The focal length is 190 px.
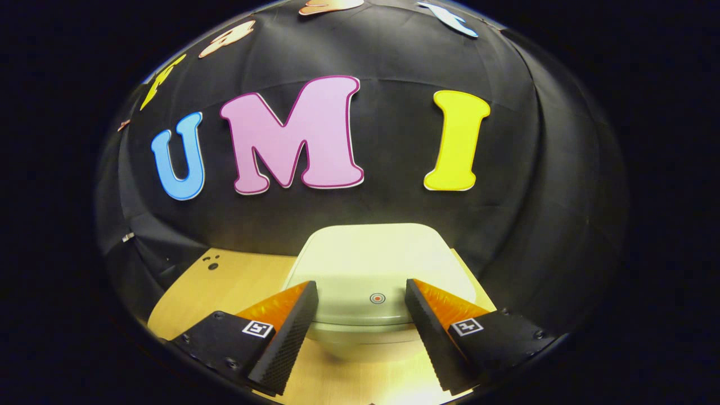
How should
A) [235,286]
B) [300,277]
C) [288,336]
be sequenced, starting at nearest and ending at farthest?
[288,336]
[300,277]
[235,286]

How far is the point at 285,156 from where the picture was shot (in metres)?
0.374

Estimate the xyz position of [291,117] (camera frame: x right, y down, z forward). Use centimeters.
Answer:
(-15.0, -22.4, 32.4)

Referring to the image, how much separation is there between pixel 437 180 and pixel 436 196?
5.0cm

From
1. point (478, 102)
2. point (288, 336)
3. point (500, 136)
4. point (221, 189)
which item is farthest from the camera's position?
point (221, 189)

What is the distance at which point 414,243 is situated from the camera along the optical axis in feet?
0.772

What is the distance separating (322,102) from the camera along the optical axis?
31.1 centimetres

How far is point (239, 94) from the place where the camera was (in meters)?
0.273

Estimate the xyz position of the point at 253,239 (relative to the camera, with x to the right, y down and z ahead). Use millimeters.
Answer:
(-377, 127, 549)

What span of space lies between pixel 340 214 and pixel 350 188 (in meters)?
0.088

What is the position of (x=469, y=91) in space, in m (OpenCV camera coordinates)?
(0.262, -0.316, 0.276)

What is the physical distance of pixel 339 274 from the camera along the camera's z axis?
17.9 cm

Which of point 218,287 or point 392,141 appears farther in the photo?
point 218,287

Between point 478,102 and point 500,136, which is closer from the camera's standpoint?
point 478,102

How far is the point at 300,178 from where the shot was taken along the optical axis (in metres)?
0.407

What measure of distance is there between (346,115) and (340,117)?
0.015 metres

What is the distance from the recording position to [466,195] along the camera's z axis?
42.8 cm

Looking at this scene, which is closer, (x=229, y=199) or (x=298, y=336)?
(x=298, y=336)

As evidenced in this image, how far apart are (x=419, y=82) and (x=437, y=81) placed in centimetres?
4.6

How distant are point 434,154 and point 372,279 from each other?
1.123ft

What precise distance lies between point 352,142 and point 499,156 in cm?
39.3

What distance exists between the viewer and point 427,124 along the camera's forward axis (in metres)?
0.337

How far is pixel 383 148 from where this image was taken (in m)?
0.372
